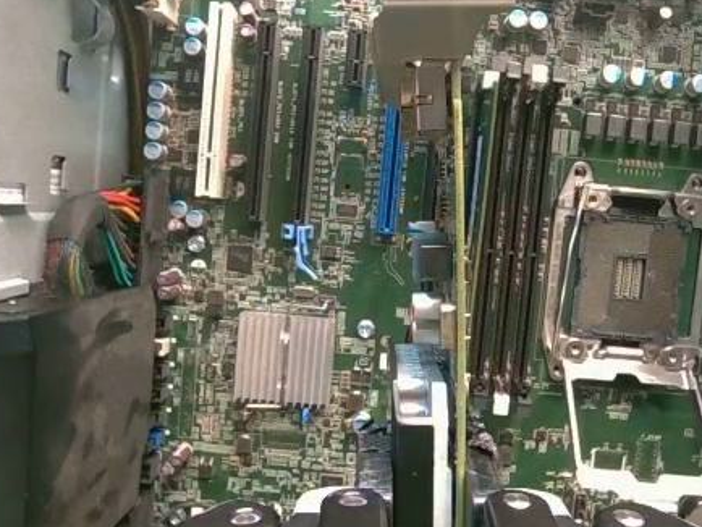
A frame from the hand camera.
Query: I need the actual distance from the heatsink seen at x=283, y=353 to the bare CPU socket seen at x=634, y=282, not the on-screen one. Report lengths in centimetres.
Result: 16.8 centimetres
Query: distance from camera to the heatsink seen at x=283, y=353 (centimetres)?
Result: 30.1 centimetres
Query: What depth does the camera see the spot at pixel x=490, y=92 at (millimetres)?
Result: 272 millimetres
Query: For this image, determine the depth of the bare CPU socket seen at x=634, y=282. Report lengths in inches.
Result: 11.5 inches
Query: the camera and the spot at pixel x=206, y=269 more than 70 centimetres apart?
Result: Nope
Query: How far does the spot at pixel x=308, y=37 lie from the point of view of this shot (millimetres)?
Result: 289 millimetres
